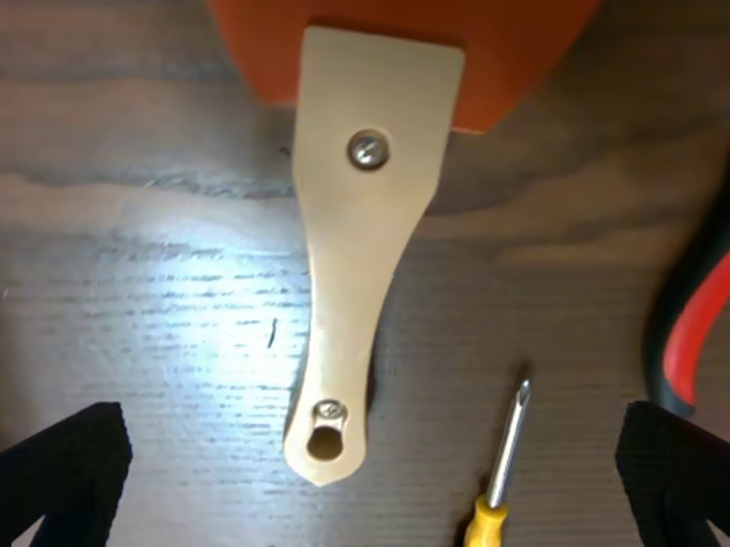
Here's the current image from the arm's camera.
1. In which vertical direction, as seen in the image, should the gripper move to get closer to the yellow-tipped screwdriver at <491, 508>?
down
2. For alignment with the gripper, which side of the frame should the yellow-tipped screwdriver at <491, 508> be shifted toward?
left
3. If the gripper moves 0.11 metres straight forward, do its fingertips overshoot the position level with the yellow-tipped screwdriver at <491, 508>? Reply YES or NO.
YES
